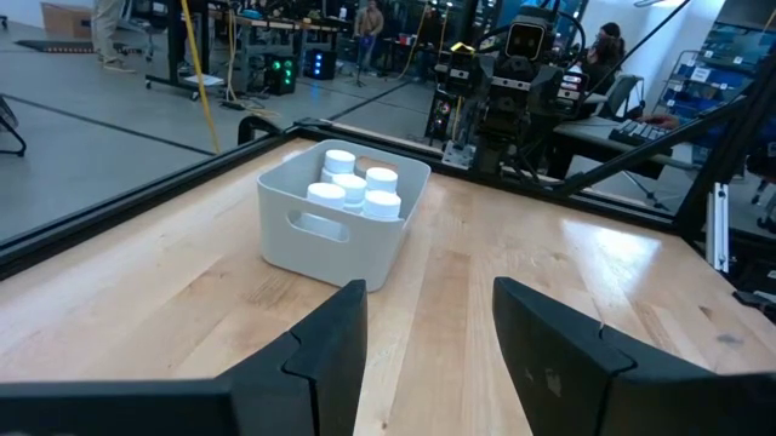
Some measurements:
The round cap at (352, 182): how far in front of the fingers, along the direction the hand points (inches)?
I'd say 11.8in.
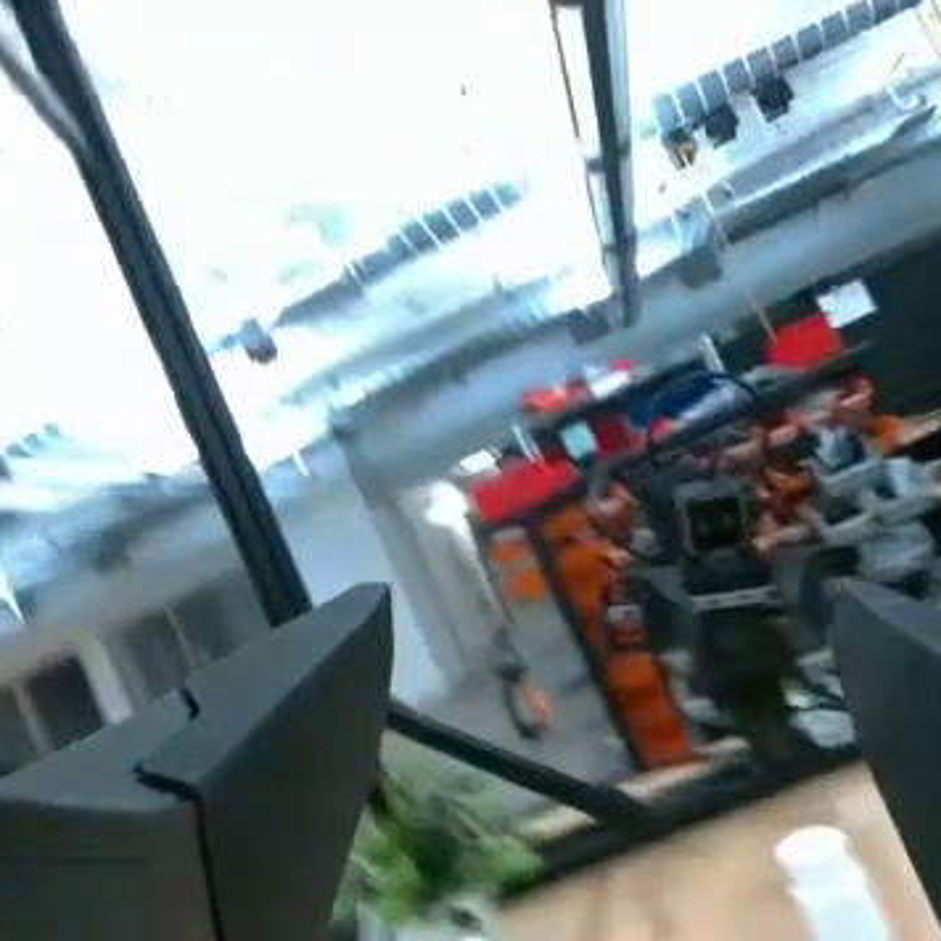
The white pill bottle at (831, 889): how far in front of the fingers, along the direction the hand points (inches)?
I'd say 9.9in.
